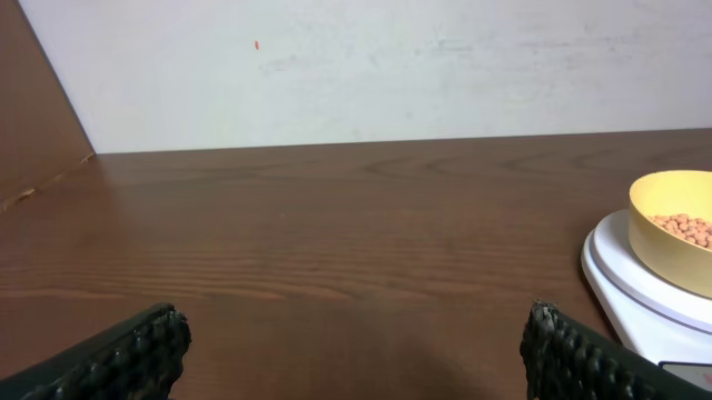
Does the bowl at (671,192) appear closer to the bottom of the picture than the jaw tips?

no

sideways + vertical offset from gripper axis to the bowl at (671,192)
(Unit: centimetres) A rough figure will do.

right 26 centimetres, down 5 centimetres

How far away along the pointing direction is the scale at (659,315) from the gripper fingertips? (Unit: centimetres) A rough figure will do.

12 centimetres

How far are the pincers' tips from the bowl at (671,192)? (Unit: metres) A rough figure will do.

0.34 metres

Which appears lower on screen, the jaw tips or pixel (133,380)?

pixel (133,380)

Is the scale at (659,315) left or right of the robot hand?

right

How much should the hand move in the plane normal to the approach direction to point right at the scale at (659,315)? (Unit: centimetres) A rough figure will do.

right 21 centimetres, down 11 centimetres

